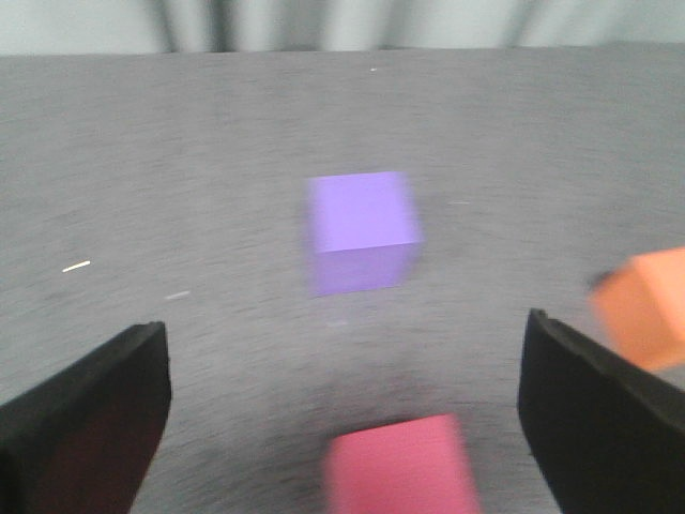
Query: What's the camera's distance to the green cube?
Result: This photo doesn't show any green cube.
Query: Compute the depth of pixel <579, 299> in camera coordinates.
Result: Approximately 393 mm.
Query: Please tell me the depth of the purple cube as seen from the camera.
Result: It's 333 mm away.
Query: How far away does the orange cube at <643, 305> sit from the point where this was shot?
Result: 349 mm.
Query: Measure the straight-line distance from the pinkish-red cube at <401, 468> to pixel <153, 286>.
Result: About 206 mm.
